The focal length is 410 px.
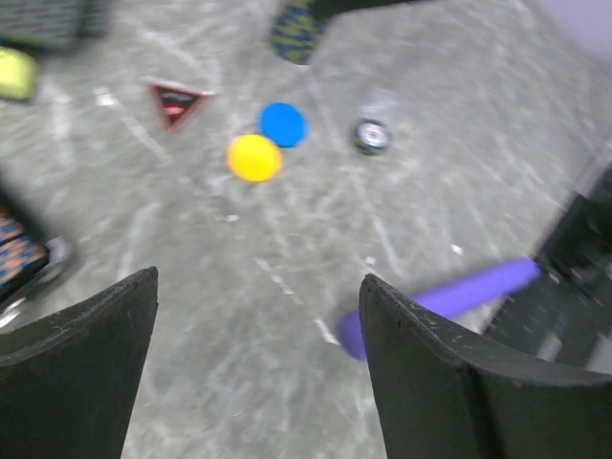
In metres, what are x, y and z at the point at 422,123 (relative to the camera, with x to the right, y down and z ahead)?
(0.135, -0.124, 0.496)

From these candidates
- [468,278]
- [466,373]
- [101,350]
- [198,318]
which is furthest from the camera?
[468,278]

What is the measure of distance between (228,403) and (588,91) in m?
0.650

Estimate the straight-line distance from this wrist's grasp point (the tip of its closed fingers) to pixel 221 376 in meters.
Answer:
0.221

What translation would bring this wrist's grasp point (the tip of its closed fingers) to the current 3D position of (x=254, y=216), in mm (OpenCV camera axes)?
(-31, -31, 240)

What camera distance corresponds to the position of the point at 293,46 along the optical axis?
292mm

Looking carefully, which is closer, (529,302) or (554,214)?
(529,302)

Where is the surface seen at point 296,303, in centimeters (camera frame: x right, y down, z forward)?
(-0.9, 6.8, 37.8)

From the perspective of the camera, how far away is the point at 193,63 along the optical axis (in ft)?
1.361

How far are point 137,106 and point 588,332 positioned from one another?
0.535 m

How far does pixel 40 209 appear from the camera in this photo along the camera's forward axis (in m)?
0.324

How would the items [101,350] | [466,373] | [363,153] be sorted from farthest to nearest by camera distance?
[363,153]
[101,350]
[466,373]

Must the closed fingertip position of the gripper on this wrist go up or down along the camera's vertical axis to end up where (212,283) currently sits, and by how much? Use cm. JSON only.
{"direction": "down", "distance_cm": 2.9}

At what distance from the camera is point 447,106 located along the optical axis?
0.517 m

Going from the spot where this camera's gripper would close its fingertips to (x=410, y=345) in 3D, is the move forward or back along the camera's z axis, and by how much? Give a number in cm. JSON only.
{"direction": "back", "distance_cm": 5.3}

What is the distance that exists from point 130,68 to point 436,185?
0.345 meters

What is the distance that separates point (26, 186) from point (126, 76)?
0.141m

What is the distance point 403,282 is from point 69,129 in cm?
34.6

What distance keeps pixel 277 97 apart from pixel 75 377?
15.49 inches

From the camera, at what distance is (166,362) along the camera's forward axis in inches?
12.78

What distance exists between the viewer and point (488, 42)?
0.582m

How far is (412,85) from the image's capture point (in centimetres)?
50.9

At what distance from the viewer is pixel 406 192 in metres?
0.457

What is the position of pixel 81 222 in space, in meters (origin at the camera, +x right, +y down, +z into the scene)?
(-0.189, -0.006, 0.333)

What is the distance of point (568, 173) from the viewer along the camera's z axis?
55.5 centimetres

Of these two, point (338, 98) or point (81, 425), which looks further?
point (338, 98)
